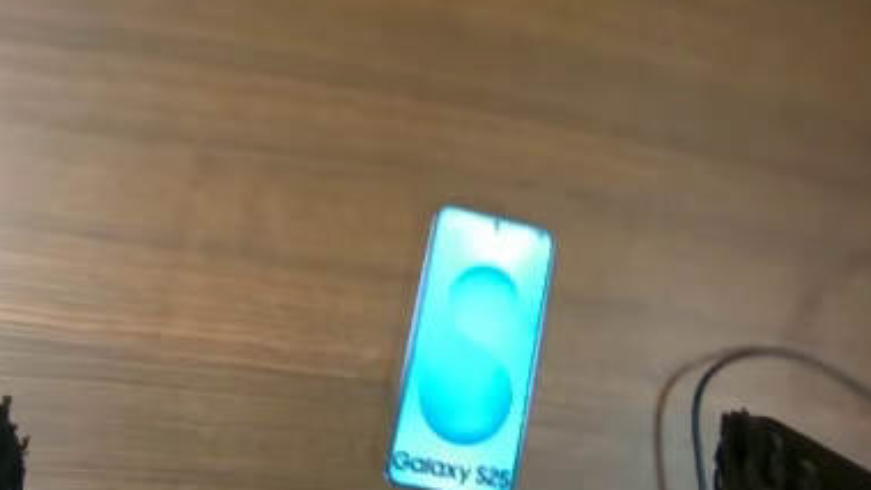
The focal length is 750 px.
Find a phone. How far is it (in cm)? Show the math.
Pixel: (490, 254)
Opposite edges: (410, 343), (534, 365)
Size in pixels = sqrt((534 - 410)**2 + (365 - 343)**2) = 126 px
Real size ~ 7.0 cm
Depth = focal length * real size / size in pixels = 750 * 7.0 / 126 = 41.7 cm
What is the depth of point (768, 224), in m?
0.462
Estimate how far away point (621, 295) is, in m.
0.430
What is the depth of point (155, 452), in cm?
35.9
